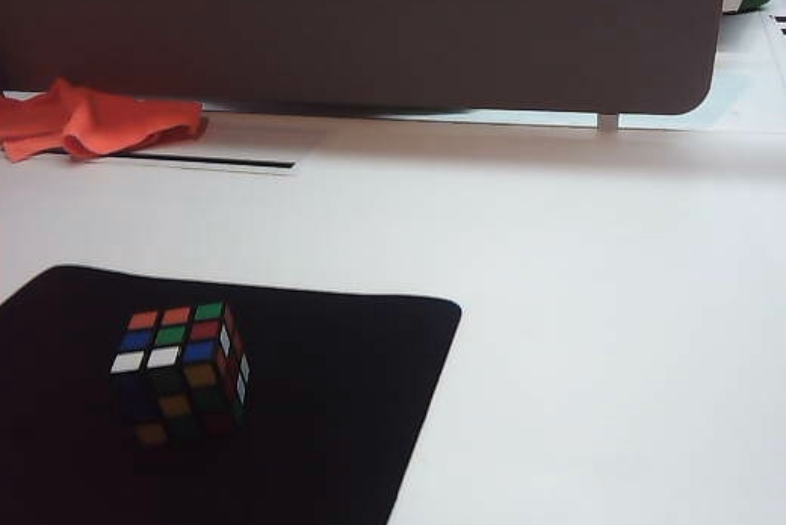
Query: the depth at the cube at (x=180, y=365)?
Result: 38.1 cm.
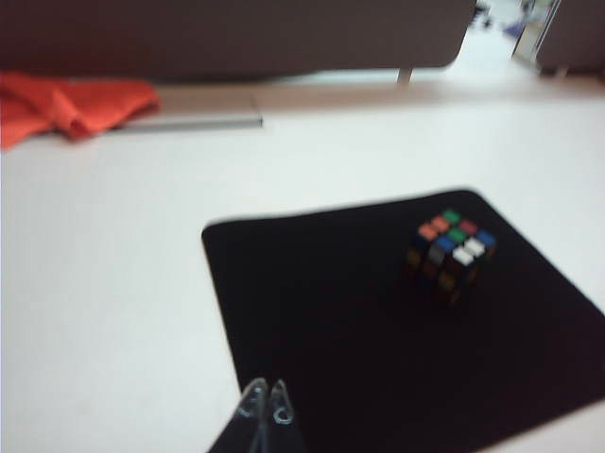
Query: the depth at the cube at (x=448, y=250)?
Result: 38.6 cm.
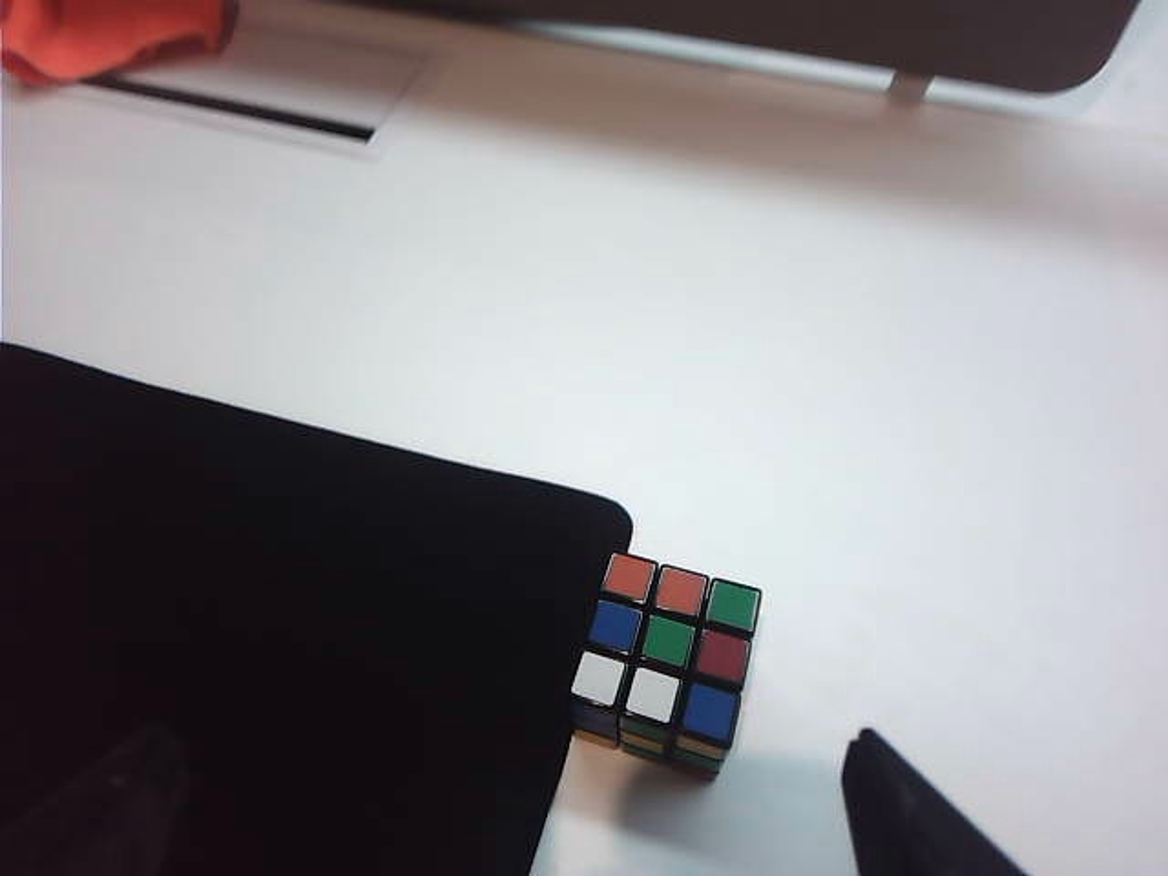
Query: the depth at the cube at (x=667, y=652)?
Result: 28.5 cm.
